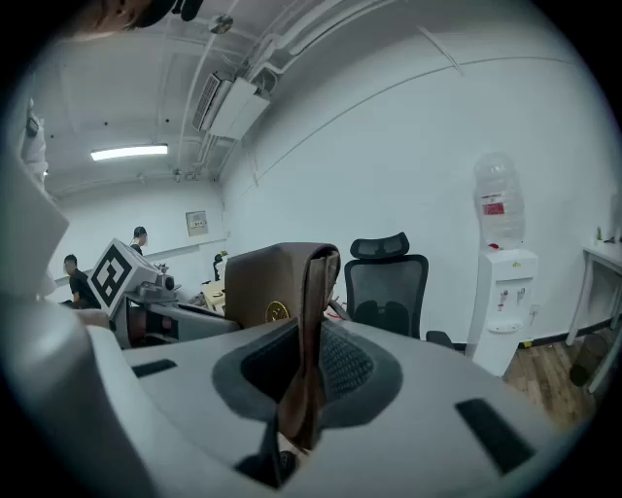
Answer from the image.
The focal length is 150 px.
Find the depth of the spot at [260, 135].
~183.7 cm.
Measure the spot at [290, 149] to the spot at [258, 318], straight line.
~186.0 cm.
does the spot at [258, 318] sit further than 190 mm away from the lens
No.
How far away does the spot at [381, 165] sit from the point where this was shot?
~96.7 cm.
